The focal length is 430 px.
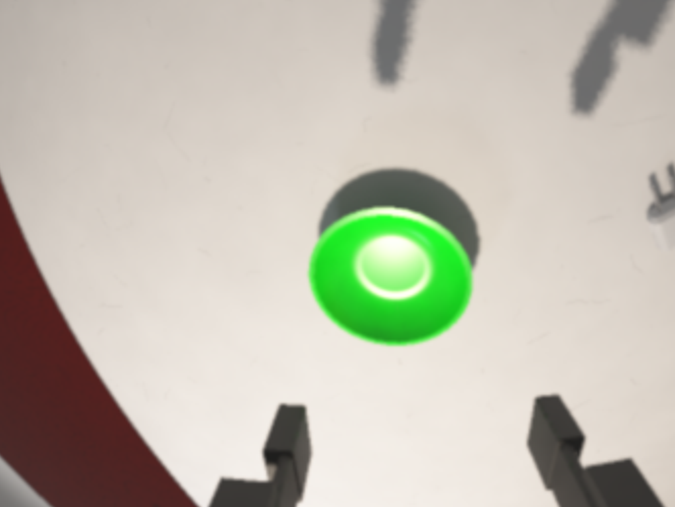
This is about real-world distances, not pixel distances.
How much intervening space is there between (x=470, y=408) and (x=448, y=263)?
0.463ft

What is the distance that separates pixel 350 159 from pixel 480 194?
0.239 ft

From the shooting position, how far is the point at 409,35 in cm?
19.0

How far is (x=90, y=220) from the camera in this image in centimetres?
29.5

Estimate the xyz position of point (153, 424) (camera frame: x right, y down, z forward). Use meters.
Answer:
(-0.211, 0.187, 0.431)

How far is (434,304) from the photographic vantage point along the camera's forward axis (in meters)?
0.254

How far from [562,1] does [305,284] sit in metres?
0.222

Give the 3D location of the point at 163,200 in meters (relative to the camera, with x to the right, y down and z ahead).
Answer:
(-0.116, -0.035, 0.271)

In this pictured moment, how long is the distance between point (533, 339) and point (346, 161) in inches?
6.63

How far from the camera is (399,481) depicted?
1.269ft

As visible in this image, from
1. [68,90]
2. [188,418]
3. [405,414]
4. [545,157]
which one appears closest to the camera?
[545,157]

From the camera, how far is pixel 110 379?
1.325 feet

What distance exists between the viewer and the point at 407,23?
18.7cm

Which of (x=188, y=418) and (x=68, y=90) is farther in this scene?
(x=188, y=418)

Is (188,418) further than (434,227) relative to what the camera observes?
Yes

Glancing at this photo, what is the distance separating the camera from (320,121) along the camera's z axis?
0.222 meters

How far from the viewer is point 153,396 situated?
397 mm

